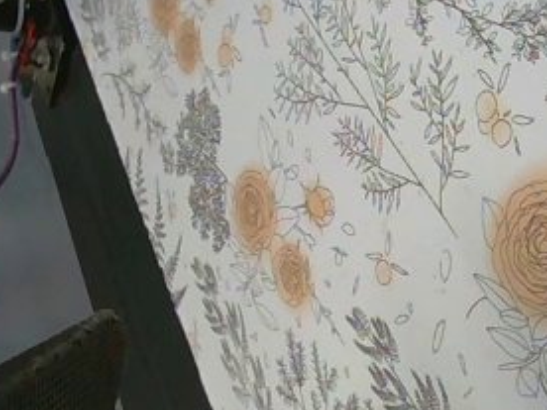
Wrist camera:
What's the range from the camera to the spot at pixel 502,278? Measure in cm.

It's roughly 23.2 centimeters from the lens.

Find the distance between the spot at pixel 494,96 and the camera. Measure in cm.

23.2 centimeters or so.

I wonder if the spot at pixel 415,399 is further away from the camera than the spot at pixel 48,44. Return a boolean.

False

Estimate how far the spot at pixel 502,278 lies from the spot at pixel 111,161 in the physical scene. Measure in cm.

They're about 34.4 centimeters apart.

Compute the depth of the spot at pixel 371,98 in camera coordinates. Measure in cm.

28.4 centimeters, roughly.

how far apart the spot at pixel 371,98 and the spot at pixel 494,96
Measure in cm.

Looks like 6.1 centimeters.

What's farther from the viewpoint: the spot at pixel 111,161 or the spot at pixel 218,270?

The spot at pixel 111,161.

